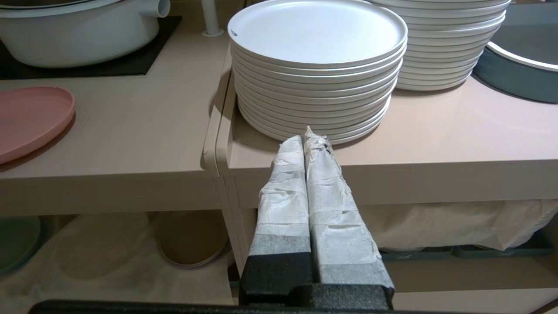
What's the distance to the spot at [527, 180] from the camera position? Around 15.4 in.
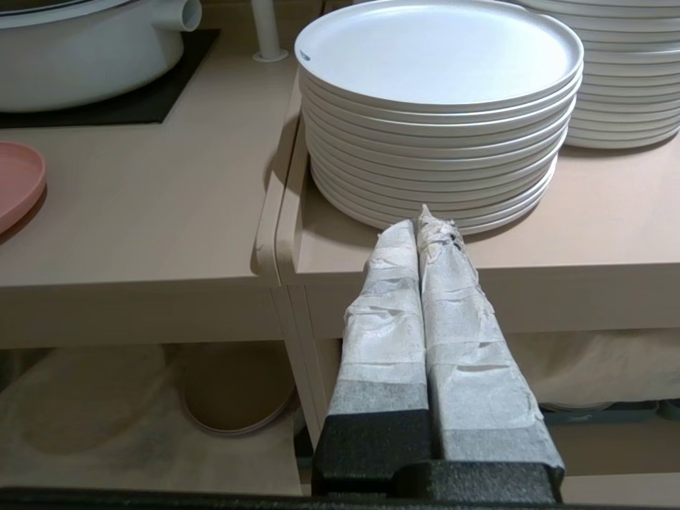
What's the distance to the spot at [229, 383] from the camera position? Around 30.3 in.
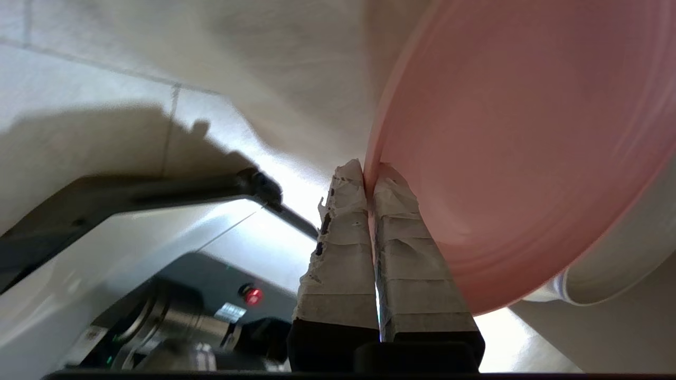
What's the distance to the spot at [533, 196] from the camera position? Around 7.9 in.
